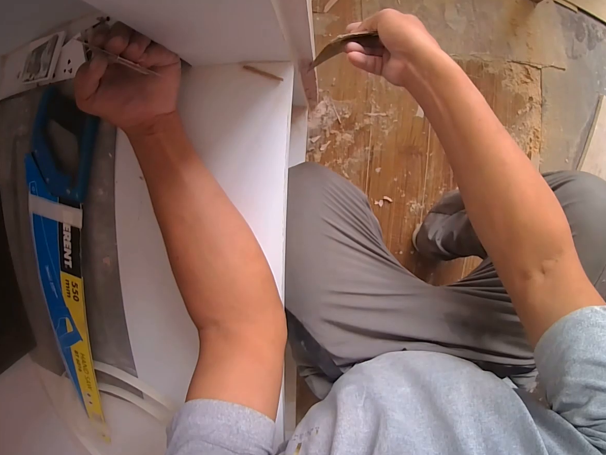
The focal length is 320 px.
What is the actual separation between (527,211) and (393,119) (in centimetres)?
54.6

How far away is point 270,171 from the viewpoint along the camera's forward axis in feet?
1.151

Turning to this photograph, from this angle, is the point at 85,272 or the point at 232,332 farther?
the point at 85,272

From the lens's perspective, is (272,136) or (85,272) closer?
(272,136)

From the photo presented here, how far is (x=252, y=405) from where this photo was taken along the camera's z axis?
0.250m

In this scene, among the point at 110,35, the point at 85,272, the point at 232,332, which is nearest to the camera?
the point at 110,35

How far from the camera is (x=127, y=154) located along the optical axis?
1.186 feet

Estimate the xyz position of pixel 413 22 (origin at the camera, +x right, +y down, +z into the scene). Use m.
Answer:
(0.123, -0.239, 0.298)

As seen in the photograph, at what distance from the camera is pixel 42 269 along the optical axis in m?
0.388

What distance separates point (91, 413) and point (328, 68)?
0.925 meters

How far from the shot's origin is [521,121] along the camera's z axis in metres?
0.698

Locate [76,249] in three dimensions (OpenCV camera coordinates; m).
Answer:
(-0.325, 0.027, 0.372)

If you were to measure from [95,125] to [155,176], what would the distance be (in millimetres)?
147

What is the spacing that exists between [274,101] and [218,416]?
319 millimetres

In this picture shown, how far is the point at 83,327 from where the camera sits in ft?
1.307

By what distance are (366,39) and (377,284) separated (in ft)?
1.129

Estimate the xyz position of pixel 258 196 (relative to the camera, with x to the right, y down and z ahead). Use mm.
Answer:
(-49, -35, 353)

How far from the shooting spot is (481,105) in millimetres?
276

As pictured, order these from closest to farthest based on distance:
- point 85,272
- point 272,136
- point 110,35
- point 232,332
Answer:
point 110,35 < point 232,332 < point 272,136 < point 85,272

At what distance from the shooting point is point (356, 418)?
26.0 centimetres

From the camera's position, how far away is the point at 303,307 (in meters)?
0.475

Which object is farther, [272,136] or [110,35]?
[272,136]

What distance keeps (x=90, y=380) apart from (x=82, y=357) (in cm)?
5.1
